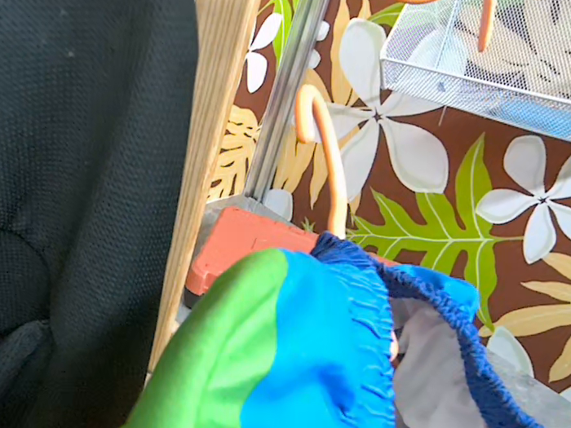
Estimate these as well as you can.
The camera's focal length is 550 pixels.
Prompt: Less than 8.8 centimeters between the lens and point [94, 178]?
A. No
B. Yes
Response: A.

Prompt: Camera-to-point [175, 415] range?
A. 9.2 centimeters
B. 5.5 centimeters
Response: A.

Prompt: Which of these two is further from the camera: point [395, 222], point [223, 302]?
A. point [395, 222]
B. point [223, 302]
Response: A.

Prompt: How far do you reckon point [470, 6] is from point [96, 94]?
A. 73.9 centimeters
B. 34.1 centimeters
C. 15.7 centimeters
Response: A.

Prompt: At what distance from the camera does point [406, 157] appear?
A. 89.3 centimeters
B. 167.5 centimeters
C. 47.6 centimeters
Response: A.

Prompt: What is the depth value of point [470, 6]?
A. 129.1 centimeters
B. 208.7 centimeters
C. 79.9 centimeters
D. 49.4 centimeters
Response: C.

